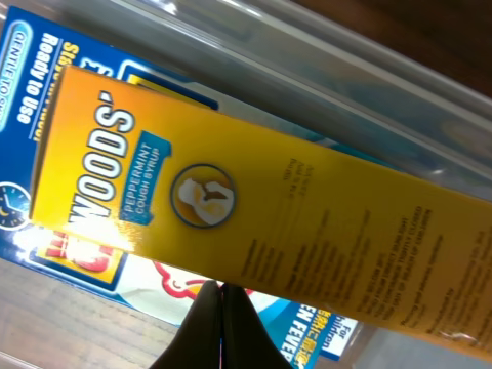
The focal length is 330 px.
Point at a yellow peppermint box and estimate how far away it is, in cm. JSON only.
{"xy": [173, 182], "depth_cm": 7.9}
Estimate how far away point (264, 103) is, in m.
0.158
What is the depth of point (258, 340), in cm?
6.1
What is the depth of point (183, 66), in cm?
15.6
